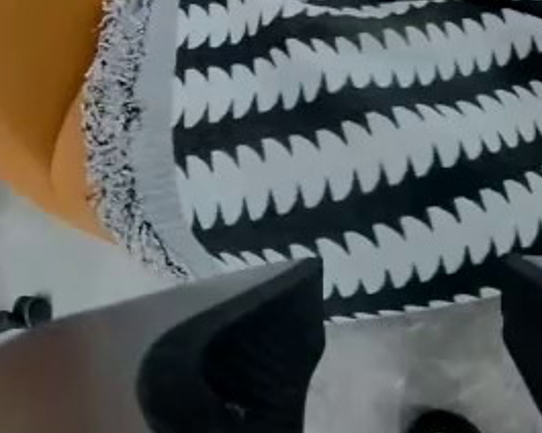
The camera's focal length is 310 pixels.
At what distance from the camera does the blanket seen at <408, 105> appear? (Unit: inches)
6.8 inches.

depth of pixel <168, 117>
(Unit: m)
It's roughly 0.216 metres from the lens.

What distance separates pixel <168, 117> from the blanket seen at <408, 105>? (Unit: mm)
It comes to 160 millimetres.

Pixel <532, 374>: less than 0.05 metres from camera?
no

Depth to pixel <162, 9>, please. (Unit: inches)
About 9.4 inches from the camera.

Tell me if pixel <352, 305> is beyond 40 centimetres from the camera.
no

